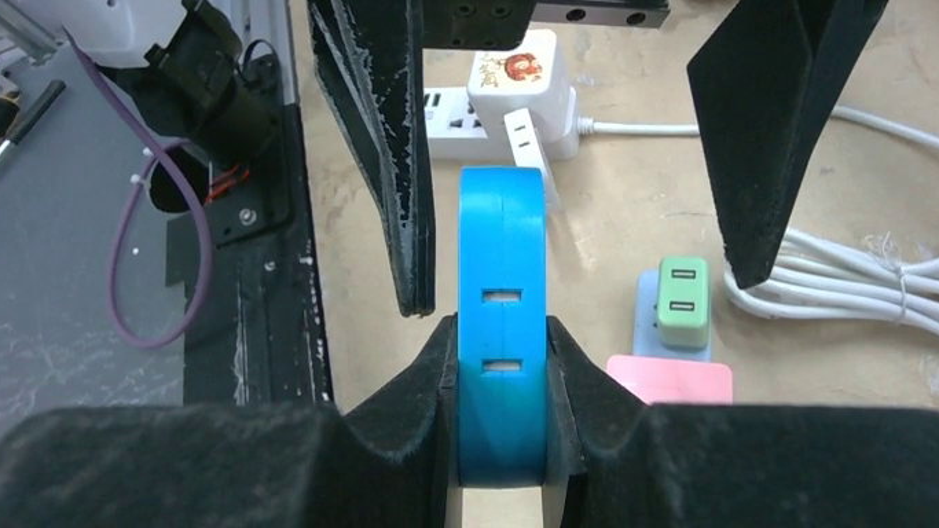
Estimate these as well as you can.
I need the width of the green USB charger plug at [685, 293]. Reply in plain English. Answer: Roughly 2.7 cm.
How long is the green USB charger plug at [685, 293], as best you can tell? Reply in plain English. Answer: I'd say 4.9 cm.
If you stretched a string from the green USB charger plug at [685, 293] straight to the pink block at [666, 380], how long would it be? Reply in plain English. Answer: Looks like 5.1 cm.
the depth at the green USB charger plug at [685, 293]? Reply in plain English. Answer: The depth is 31.3 cm.
